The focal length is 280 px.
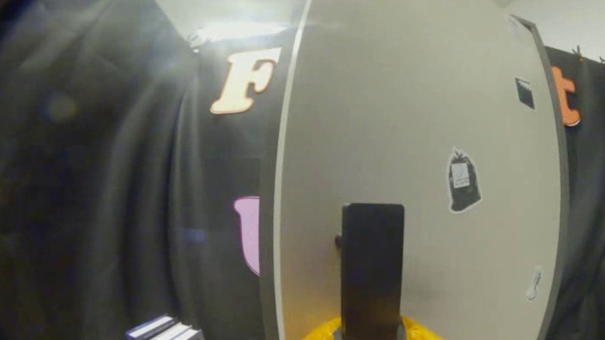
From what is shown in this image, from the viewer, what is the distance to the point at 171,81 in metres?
0.870

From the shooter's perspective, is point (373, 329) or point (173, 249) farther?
point (173, 249)

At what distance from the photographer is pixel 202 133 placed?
87.2 cm

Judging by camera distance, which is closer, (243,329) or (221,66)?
(243,329)

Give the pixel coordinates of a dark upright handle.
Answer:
(372, 287)

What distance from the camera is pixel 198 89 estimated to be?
92.6 cm

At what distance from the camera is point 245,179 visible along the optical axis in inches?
31.32

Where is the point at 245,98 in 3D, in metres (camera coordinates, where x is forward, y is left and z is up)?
(0.858, 0.191, 0.258)

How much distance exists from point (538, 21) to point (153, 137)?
1.868m

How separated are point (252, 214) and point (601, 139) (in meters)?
1.168

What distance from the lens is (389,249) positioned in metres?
0.114

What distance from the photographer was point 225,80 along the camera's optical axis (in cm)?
89.9

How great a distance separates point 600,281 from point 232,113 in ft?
4.616

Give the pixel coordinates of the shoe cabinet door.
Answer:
[416,166]

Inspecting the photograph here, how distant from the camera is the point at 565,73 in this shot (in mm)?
609

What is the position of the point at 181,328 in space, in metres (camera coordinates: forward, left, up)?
(0.480, 0.295, -0.365)

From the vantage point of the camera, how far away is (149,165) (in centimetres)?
79.7

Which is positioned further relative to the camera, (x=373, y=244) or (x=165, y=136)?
(x=165, y=136)

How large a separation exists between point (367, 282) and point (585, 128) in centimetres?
101.2
